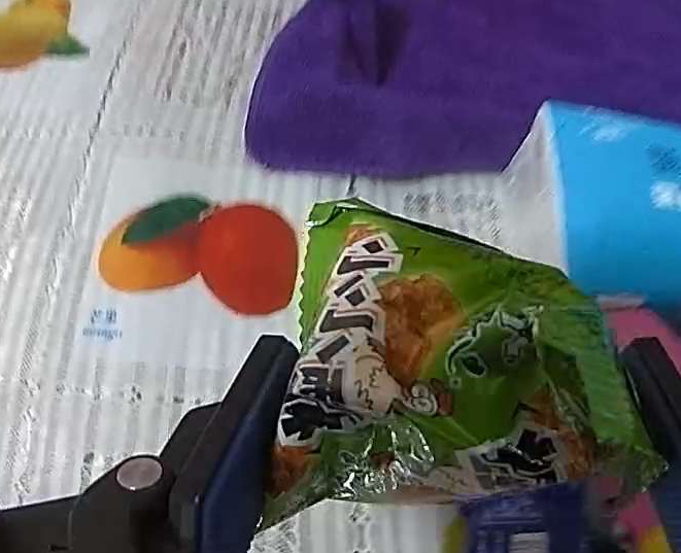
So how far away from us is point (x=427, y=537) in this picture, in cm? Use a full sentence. From the viewpoint of this photo, point (x=427, y=537) is 20.7 cm away.
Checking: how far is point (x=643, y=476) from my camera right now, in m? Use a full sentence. The camera sees point (x=643, y=476) at a depth of 0.084 m.
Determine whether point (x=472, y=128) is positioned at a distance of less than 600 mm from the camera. Yes
